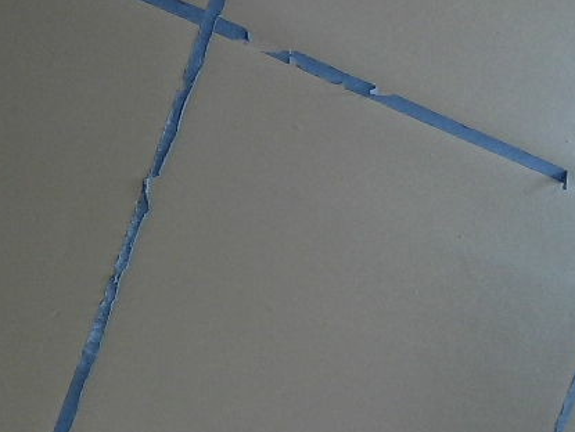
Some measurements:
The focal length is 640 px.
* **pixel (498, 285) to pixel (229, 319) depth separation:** 74 mm
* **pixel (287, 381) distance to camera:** 460 mm
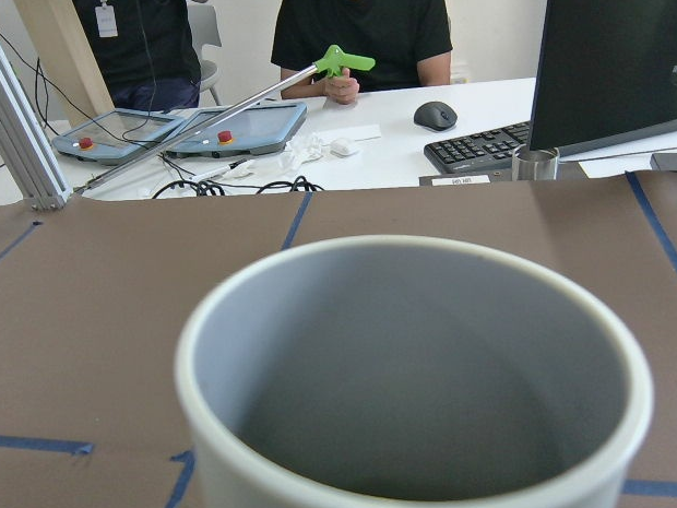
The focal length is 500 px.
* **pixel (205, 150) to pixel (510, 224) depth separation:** 510 mm
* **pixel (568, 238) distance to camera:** 532 mm
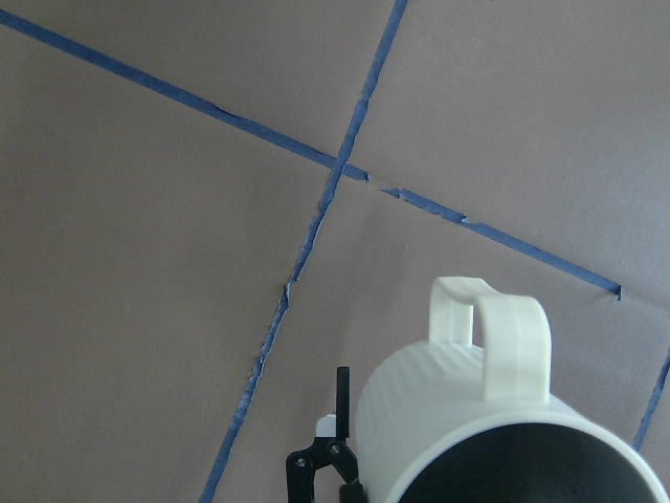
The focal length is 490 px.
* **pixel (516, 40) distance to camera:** 432 mm
